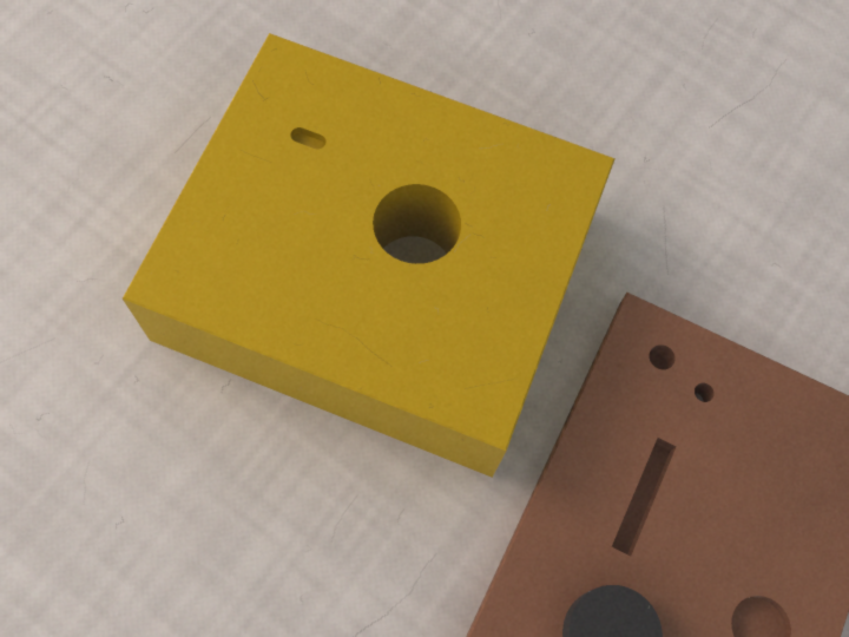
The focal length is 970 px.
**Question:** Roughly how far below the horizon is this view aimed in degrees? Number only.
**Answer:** 69

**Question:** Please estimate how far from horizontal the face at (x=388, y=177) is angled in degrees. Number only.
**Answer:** 0

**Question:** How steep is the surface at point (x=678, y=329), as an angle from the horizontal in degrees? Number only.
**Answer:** 0

